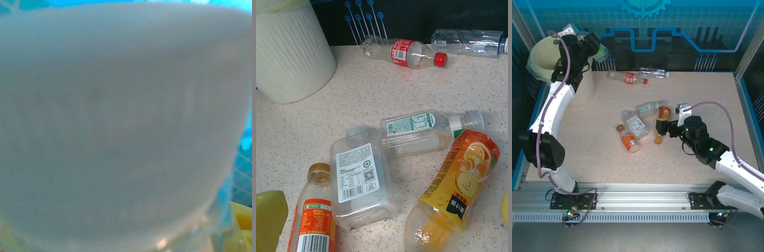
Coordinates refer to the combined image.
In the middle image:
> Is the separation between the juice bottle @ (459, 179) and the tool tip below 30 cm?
yes
